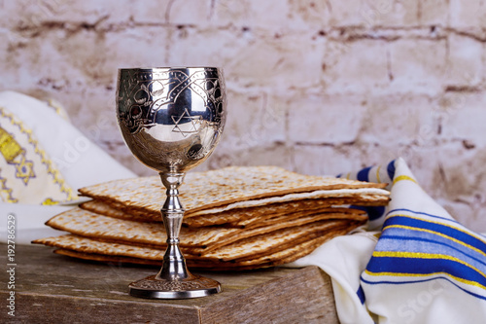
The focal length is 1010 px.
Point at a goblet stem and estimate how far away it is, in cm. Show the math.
Position in the image: (173, 256)
Edge pixels: (171, 172), (174, 298)
Size in pixels = √((174 − 171)² + (298 − 172)²) = 126 px
Actual size ≈ 8.0 cm
Distance = focal length × actual size / size in pixels = 1010 × 8.0 / 126 = 64.1 cm
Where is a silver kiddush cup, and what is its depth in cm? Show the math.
Position in the image: (171, 149)
Edge pixels: (171, 67), (175, 297)
Size in pixels = √((175 − 171)² + (297 − 67)²) = 230 px
Actual size ≈ 14.2 cm
Distance = focal length × actual size / size in pixels = 1010 × 14.2 / 230 = 62.4 cm
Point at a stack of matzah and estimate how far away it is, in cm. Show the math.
Position in the image: (218, 219)
Edge pixels: (37, 239), (387, 201)
Size in pixels = √((387 − 37)² + (239 − 201)²) = 352 px
Actual size ≈ 25.6 cm
Distance = focal length × actual size / size in pixels = 1010 × 25.6 / 352 = 73.5 cm
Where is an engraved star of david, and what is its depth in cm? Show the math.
Position in the image: (192, 123)
Edge pixels: (172, 128), (201, 119)
Size in pixels = √((201 − 172)² + (128 − 119)²) = 30 px
Actual size ≈ 1.9 cm
Distance = focal length × actual size / size in pixels = 1010 × 1.9 / 30 = 64.0 cm
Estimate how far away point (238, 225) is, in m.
0.70
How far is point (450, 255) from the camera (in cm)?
71.3
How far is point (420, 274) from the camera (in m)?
0.71
